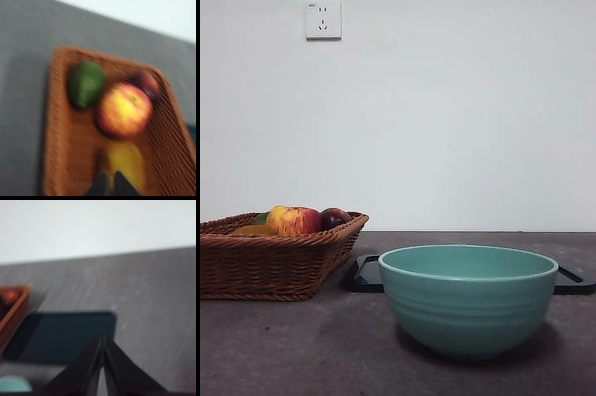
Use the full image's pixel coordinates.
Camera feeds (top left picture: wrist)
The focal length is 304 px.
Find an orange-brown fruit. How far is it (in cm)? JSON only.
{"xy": [125, 160], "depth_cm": 34.6}
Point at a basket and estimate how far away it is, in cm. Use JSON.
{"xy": [67, 168], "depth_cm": 36.8}
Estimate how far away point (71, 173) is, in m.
0.37
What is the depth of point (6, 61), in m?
0.49
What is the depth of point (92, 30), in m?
0.68
